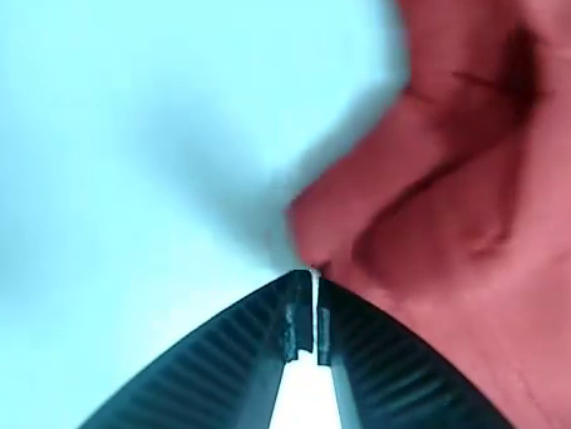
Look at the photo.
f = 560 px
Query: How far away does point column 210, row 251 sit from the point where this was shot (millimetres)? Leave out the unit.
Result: 125
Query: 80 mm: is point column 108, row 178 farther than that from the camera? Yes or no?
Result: Yes
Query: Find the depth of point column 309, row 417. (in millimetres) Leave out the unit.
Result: 142
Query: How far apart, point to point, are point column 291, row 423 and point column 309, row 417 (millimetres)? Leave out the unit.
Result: 5
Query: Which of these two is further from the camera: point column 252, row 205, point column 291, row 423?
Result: point column 291, row 423
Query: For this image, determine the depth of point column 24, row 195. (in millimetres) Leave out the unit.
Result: 123
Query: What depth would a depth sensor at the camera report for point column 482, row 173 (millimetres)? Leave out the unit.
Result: 112
